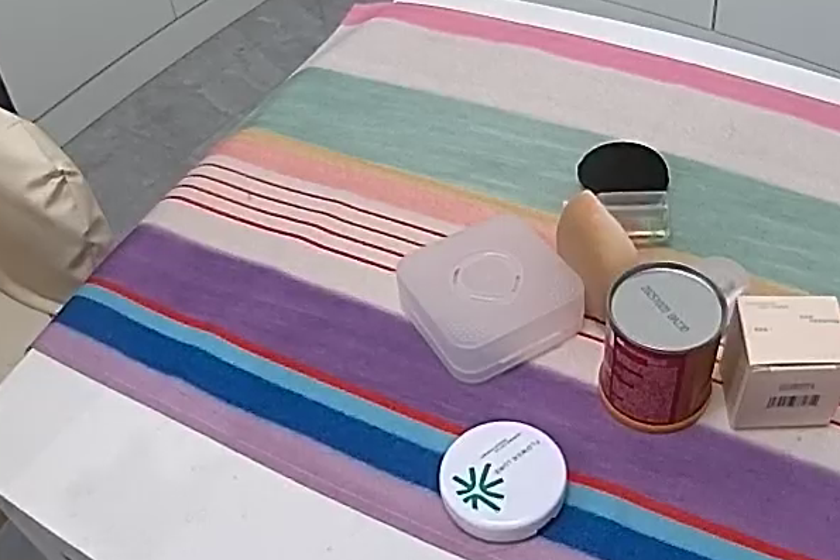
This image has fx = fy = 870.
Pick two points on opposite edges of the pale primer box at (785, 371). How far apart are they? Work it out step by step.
Actual size ~ 6.2 cm
Edges: (782, 426), (791, 297)
Size in the image = sqrt((791 - 782)**2 + (426 - 297)**2) = 129 px
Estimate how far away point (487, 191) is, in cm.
53.3
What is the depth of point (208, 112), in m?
1.41
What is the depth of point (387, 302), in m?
0.48
